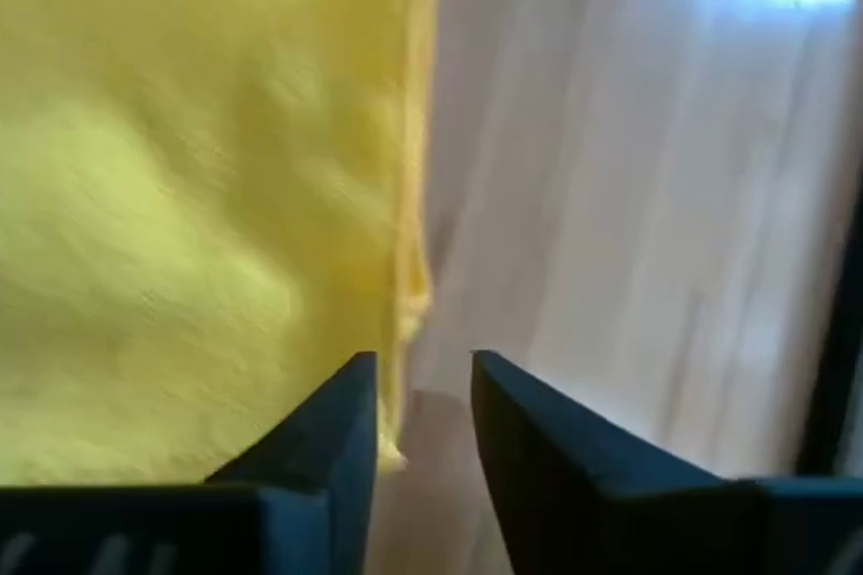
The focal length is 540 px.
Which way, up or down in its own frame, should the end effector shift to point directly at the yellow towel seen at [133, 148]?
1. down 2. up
2
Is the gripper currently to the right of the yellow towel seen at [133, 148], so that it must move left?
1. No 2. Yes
2
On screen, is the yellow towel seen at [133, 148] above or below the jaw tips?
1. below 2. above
2
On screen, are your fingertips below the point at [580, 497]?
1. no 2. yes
1
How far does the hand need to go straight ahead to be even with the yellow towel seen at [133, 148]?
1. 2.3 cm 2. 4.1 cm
1
